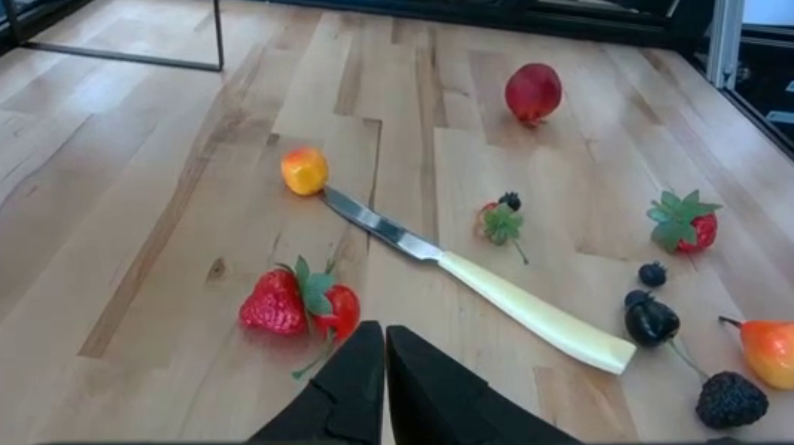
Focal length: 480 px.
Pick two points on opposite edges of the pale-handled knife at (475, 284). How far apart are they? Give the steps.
True size: about 18.1 cm
Opposite edges: (337, 212), (627, 363)
Size in pixels = sqrt((627 - 337)^2 + (363 - 212)^2) = 327 px
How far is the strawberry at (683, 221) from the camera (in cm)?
31.4
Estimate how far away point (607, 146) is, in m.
0.411
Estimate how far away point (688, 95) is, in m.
0.506
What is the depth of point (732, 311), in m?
0.280
